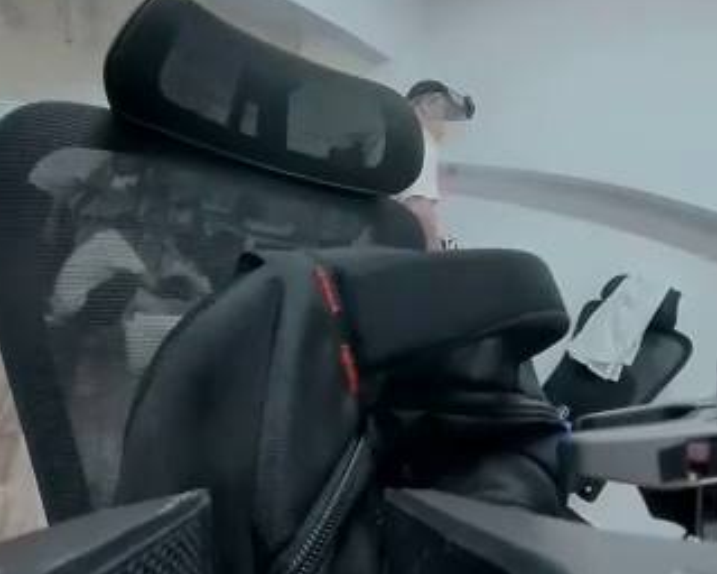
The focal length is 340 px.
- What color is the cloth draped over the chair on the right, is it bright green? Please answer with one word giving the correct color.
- White
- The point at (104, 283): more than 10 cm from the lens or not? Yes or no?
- yes
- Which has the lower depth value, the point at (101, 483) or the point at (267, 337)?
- The point at (267, 337), by the look of it.
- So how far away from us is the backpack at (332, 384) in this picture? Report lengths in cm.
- Around 12.4 cm.
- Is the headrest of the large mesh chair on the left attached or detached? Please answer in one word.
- Attached
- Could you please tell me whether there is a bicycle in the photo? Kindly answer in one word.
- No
